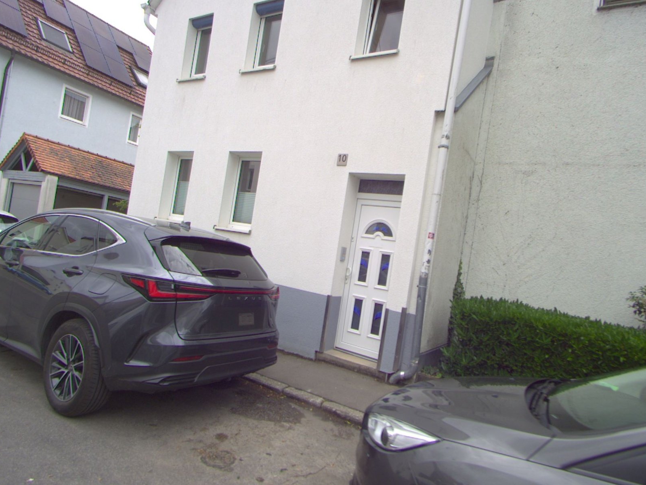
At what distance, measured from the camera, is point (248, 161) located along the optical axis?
22.6ft

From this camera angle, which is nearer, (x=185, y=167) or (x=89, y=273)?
(x=89, y=273)

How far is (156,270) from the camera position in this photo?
10.5 ft

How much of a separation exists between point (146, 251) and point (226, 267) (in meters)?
0.70

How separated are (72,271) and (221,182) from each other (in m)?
3.56

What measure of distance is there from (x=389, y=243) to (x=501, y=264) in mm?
1655

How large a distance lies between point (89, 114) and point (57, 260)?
60.8ft

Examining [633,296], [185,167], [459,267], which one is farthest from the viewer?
[185,167]

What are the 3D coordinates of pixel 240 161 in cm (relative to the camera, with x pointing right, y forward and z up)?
(-141, 700, 133)

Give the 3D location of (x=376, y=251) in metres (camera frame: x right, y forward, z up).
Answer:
(0.75, 5.48, -0.13)

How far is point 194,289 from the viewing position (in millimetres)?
3174

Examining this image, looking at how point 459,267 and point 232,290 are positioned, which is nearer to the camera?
point 232,290

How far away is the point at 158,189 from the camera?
307 inches

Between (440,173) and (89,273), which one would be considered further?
(440,173)

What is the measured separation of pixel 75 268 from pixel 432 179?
383 centimetres

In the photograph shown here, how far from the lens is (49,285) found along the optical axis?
3.57 meters

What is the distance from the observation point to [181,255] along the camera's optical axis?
11.1ft

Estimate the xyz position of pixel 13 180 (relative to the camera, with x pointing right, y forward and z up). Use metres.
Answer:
(-10.52, 14.35, 2.03)

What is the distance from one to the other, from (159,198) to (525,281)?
6.47m

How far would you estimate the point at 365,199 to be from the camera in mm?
5636

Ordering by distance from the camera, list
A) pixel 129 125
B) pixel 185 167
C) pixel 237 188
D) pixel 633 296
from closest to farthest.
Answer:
1. pixel 633 296
2. pixel 237 188
3. pixel 185 167
4. pixel 129 125

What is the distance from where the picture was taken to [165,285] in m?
3.07

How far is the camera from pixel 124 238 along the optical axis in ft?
11.5
